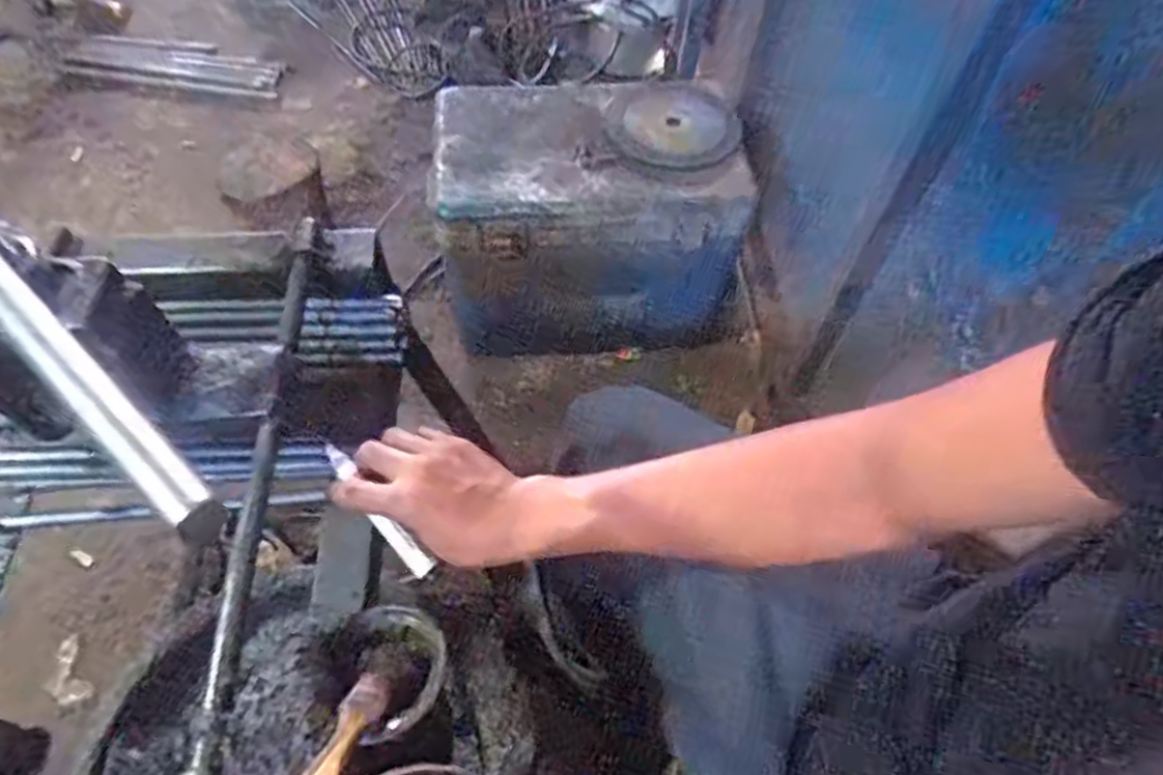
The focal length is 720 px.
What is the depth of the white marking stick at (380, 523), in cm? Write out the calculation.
Edges: (324, 447), (429, 575)
Real span ≈ 11.4 cm
Apparent span = √((429 - 324)² + (575 - 447)²) = 166 px
Depth = focal length × real span / apparent span = 720 × 11.4 / 166 = 49.4 cm
